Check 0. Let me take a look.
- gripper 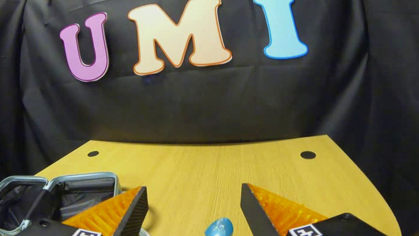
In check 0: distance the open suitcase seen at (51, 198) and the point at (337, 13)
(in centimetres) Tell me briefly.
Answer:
Looks like 121.4 cm.
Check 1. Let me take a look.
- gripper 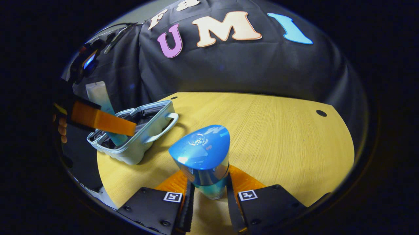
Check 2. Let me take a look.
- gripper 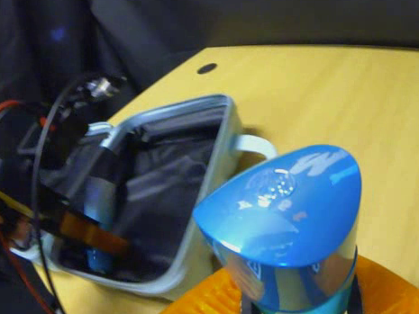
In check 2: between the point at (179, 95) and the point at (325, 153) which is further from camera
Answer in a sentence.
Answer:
The more distant is the point at (179, 95).
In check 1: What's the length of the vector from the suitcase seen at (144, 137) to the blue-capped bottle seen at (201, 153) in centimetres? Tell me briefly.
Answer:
Estimated: 24.7 cm.
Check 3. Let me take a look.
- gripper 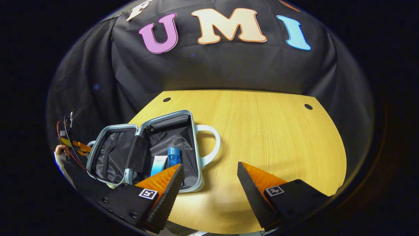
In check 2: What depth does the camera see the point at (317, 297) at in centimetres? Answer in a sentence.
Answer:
That's 7.1 cm.
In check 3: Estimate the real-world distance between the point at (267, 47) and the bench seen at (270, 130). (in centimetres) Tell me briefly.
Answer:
Best guess: 47.8 cm.
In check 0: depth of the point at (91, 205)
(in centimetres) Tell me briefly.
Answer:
Around 38.3 cm.
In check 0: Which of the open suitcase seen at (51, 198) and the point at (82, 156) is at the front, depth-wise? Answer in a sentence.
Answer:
The open suitcase seen at (51, 198) is closest.
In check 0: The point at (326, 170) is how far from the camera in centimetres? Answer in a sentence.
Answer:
It's roughly 47.7 cm from the lens.
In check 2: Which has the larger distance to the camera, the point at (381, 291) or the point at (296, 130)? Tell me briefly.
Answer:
the point at (296, 130)
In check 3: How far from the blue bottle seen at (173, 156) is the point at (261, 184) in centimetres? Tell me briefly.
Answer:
Somewhere around 26.5 cm.
